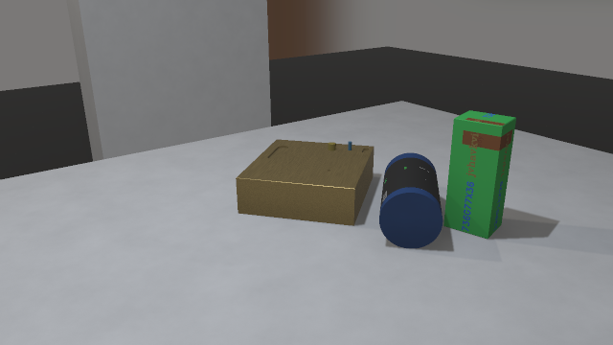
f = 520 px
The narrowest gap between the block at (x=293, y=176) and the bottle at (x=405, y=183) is 2.5 centimeters.
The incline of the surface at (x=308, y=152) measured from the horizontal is 0°.
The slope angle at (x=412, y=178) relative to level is 0°.
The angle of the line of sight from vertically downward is 69°.
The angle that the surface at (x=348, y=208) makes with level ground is 90°.
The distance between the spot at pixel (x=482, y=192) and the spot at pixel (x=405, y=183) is 8.8 centimeters.
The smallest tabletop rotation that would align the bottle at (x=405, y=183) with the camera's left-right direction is 80°.
